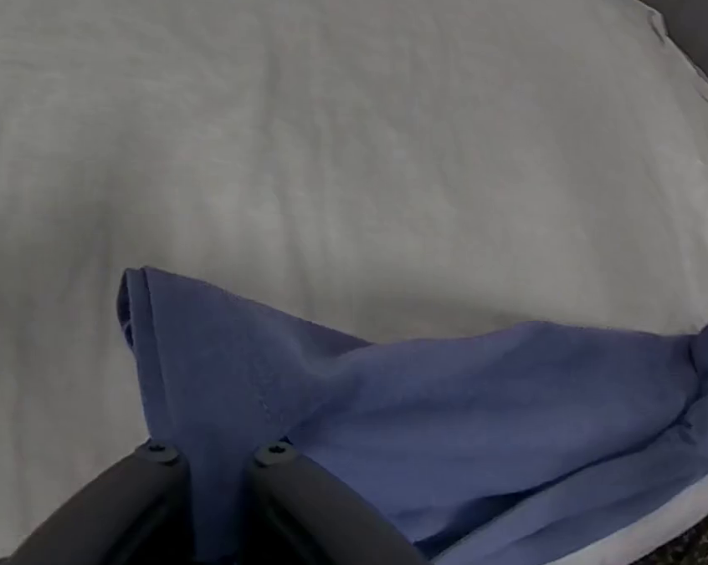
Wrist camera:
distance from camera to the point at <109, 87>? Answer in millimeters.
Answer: Its depth is about 220mm.
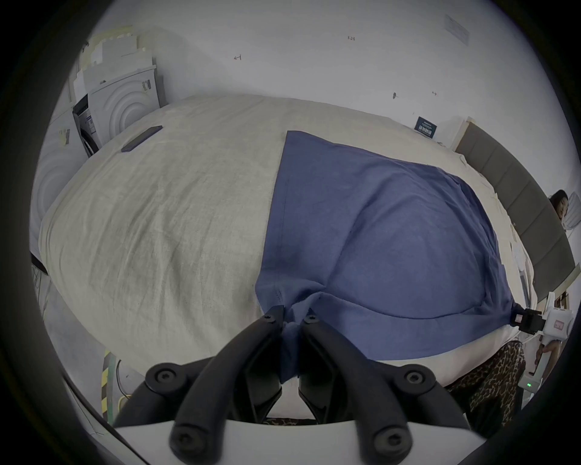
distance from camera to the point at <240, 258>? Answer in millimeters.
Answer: Its depth is about 188mm.
